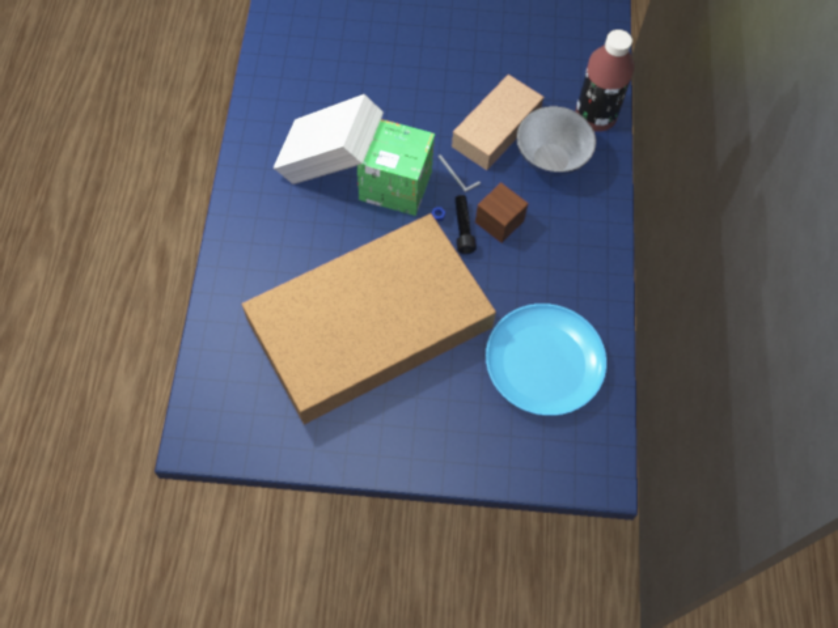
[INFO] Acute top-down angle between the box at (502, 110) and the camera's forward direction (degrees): 36
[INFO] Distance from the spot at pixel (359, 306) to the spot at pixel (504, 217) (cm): 22
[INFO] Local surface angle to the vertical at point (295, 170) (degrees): 0
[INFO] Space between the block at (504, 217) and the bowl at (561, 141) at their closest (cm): 5
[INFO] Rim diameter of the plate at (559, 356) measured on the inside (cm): 14
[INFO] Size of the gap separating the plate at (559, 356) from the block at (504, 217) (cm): 10
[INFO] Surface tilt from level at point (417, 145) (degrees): 0
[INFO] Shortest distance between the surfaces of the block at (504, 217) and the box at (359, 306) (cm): 6
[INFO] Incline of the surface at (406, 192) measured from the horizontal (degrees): 90
